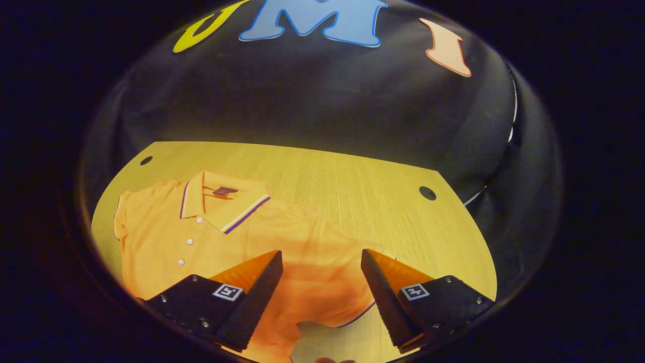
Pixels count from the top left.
**Question:** Camera-to-surface at <223, 89> range?
**Answer:** 30.5 centimetres

**Question:** 41 centimetres: is the surface at <217, 209> farther than that from the camera?
**Answer:** no

**Question:** Measure how far the surface at <217, 209> and the surface at <291, 138> are from each other.
**Answer:** 29.2 centimetres

**Question:** What is the depth value of the surface at <373, 216>?
**Answer:** 25.8 centimetres

**Question:** What distance separates the surface at <414, 218> from the surface at <431, 100>?
**Answer:** 36.6 centimetres

**Question:** Calculate the distance from the surface at <374, 214> to the surface at <223, 89>.
**Answer:** 50.7 centimetres

